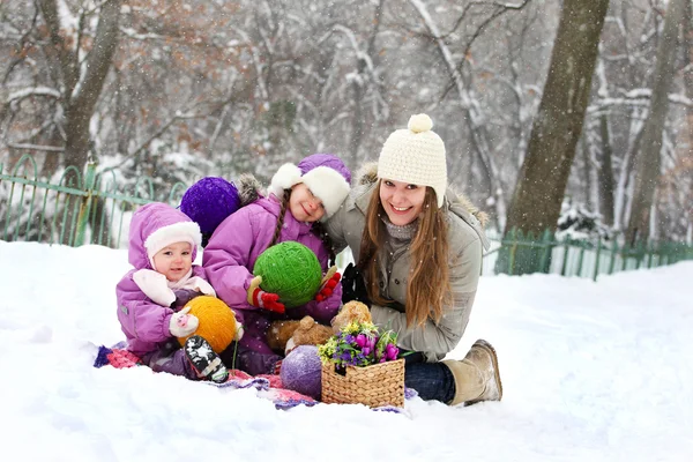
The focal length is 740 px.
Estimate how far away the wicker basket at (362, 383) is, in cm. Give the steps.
Opposite edges: (321, 383), (404, 383)
Real span ~ 38.9 cm
Span in pixels = 404 - 321 = 83 px
Distance = focal length * real span / span in pixels = 740 * 38.9 / 83 = 346.8 cm
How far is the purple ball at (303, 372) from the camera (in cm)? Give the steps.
Opposite edges: (312, 345), (312, 398)
Real span ~ 26.0 cm
Span in pixels = 398 - 345 = 53 px
Distance = focal length * real span / span in pixels = 740 * 26.0 / 53 = 363.0 cm
